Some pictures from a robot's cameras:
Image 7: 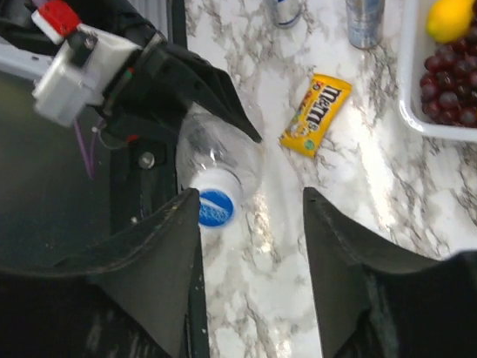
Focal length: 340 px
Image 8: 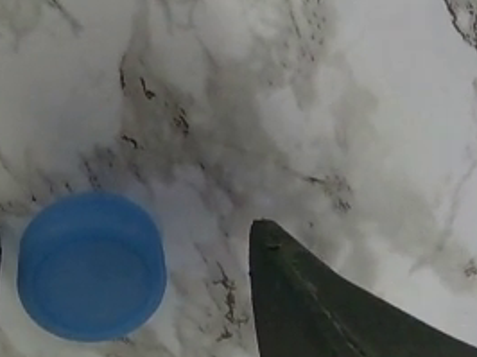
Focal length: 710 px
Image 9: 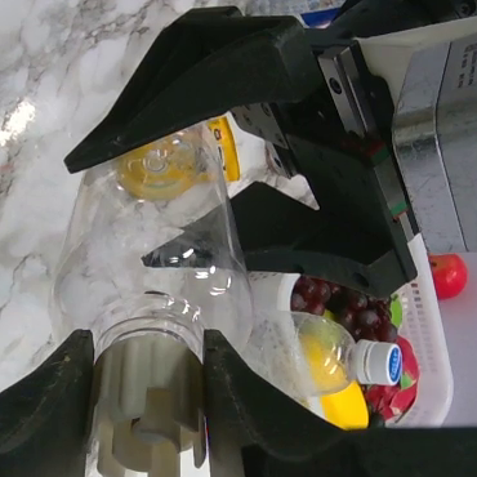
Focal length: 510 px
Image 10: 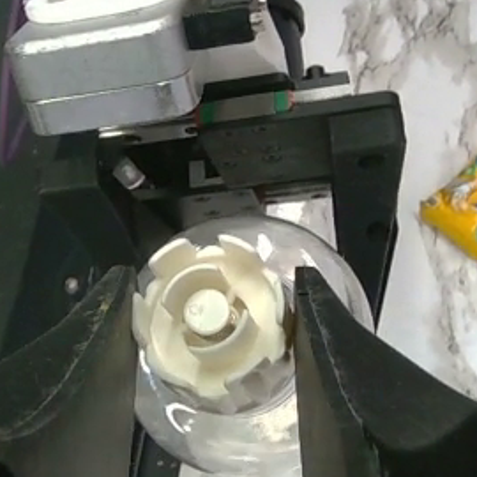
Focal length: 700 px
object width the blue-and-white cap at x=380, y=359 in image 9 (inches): 1.5
